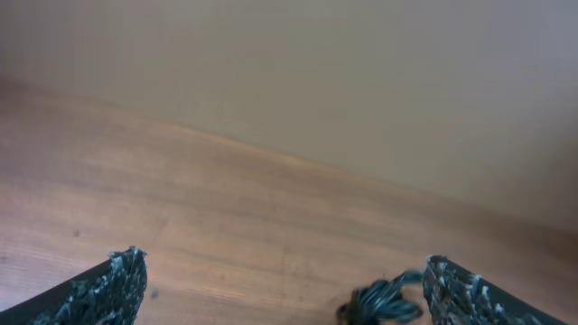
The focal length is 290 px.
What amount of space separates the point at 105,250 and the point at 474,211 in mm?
778

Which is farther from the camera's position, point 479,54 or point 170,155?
point 479,54

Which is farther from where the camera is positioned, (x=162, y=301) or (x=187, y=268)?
(x=187, y=268)

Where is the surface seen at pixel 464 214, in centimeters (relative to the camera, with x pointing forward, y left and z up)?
(69.1, -41.6, -12.1)

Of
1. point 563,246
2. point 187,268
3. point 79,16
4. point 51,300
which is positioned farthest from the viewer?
point 563,246

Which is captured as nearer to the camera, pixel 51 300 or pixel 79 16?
pixel 51 300

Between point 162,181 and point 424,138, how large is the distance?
54.8 centimetres

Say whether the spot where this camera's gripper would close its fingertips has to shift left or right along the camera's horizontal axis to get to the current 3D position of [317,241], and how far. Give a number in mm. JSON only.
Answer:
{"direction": "right", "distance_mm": 44}

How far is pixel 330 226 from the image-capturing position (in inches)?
19.27

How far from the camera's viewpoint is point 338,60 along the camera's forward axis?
1.871ft

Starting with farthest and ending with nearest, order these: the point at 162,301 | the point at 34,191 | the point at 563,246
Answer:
the point at 563,246
the point at 34,191
the point at 162,301

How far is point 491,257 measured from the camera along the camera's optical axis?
0.566 meters

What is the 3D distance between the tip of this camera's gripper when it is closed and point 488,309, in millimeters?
55

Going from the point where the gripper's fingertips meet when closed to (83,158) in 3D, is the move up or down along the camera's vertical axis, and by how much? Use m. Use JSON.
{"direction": "up", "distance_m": 0.041}

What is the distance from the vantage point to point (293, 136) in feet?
2.125

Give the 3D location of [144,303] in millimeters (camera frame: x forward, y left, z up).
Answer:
(287, 143, -139)

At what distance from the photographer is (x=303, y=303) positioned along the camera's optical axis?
34.6 centimetres

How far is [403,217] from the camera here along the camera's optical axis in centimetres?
59.2

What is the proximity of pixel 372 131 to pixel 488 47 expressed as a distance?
10.56 inches

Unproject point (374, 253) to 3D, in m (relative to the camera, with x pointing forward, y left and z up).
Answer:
(0.466, -0.135, -0.143)

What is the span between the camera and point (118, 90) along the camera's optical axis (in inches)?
23.15

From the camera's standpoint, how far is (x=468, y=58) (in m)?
0.572

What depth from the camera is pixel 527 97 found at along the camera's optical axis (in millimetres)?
614

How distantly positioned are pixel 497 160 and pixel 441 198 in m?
0.153

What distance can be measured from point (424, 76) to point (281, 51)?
29.3cm

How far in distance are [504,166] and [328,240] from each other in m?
0.528

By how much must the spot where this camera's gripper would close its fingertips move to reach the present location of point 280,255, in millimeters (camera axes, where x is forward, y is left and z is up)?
(303, 11, -92)
